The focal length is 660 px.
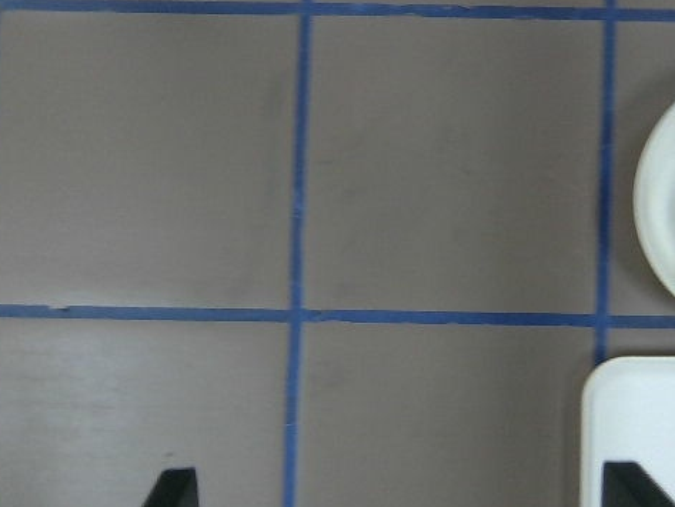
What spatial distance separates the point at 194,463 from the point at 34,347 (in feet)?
0.501

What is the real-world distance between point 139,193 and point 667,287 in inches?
16.35

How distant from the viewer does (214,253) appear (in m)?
0.516

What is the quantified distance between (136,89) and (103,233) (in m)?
0.114

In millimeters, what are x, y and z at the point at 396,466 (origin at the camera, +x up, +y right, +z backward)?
(-165, 45, -517)

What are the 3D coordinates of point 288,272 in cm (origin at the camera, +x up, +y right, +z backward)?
(-1.4, -3.8, -51.5)

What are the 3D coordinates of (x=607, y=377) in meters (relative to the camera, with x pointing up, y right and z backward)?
(-0.095, 0.207, -0.508)

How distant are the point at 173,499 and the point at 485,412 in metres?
0.417

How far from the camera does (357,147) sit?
1.681 ft

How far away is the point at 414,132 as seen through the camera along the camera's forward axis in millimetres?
512

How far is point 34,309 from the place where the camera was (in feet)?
1.698

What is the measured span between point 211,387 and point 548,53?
367mm

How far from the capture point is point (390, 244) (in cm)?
51.4

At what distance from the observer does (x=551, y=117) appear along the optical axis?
0.510 m

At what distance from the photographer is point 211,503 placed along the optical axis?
520 millimetres

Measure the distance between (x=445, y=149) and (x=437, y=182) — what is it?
2.6 centimetres

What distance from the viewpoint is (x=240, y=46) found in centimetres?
51.2

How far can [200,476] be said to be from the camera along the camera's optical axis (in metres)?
0.519
